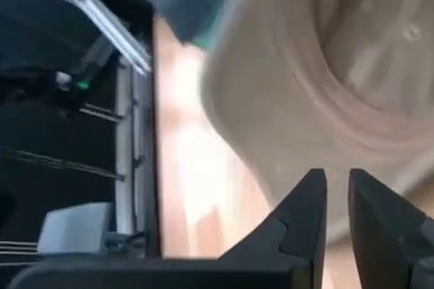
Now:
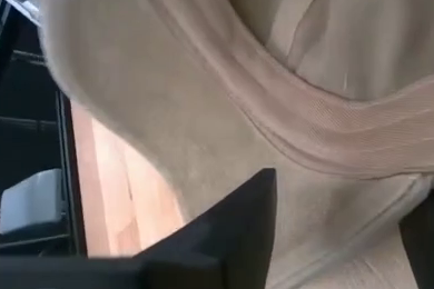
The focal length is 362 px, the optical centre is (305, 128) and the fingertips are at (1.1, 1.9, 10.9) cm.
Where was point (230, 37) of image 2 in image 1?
[324, 80]
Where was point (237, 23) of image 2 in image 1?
[328, 72]
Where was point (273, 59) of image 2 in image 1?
[350, 95]
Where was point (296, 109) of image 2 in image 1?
[366, 123]
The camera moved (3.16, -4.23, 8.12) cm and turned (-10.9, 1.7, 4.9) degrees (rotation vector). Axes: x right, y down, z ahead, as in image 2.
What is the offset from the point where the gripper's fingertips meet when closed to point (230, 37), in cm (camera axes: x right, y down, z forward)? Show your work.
Match in image 1: (324, 80)
Lens distortion: small
With the camera's turn undone = (324, 80) rotated by (10.9, -1.7, -4.9) degrees = (306, 6)
Parallax in x = 306 − 230 = 76 px
Pixels from centre = 306 − 305 = 1 px
Depth = (focal length × move right − pixels from centre × move ahead) ÷ parallax = (362 × 3.16 − 1 × 8.12) ÷ 76 = (1143.92 − 8.12) ÷ 76 = 1135.8 ÷ 76 = 14.9 cm
Right of the camera = (x − centre x) × depth ÷ focal length = (230 − 305) × 14.9 ÷ 362 = -3.1 cm
Down from the camera = (y − centre y) × depth ÷ focal length = (37 − 128) × 14.9 ÷ 362 = -3.7 cm
Offset = (right, down, depth) − fingertips = (-3.1, -3.7, 14.9) − (1.1, 1.9, 10.9) = (-4.2, -5.6, 4.0) cm
Between the fingers? no
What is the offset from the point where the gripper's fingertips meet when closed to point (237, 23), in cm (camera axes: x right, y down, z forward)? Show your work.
Match in image 1: (328, 72)
Lens distortion: small
With the camera's turn undone = (328, 72) rotated by (10.9, -1.7, -4.9) degrees = (310, -3)
Parallax in x = 310 − 237 = 73 px
Pixels from centre = 310 − 305 = 5 px
Depth = (focal length × move right − pixels from centre × move ahead) ÷ parallax = (362 × 3.16 − 5 × 8.12) ÷ 73 = (1143.92 − 40.6) ÷ 73 = 1103.32 ÷ 73 = 15.1 cm
Right of the camera = (x − centre x) × depth ÷ focal length = (237 − 305) × 15.1 ÷ 362 = -2.8 cm
Down from the camera = (y − centre y) × depth ÷ focal length = (23 − 128) × 15.1 ÷ 362 = -4.4 cm
Offset = (right, down, depth) − fingertips = (-2.8, -4.4, 15.1) − (1.1, 1.9, 10.9) = (-3.9, -6.3, 4.2) cm
Between the fingers? no
